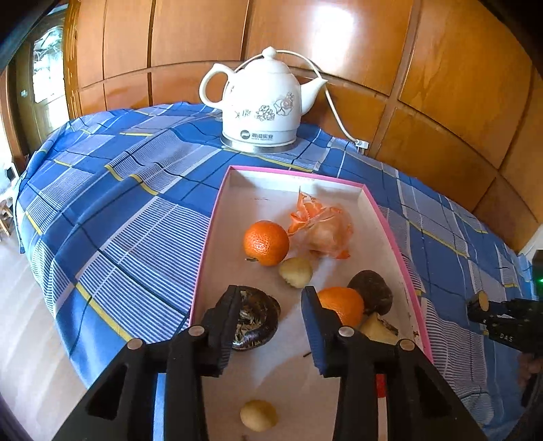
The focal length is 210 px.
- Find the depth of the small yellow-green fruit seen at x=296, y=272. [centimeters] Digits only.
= 17.1
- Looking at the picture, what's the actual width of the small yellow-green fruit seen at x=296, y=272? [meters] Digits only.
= 0.029
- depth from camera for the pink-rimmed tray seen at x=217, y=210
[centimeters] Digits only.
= 19.8
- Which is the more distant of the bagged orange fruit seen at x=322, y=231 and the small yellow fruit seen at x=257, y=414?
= bagged orange fruit
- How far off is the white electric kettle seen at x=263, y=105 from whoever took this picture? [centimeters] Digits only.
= 28.6
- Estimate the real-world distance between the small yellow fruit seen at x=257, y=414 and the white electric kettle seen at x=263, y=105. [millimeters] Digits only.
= 372
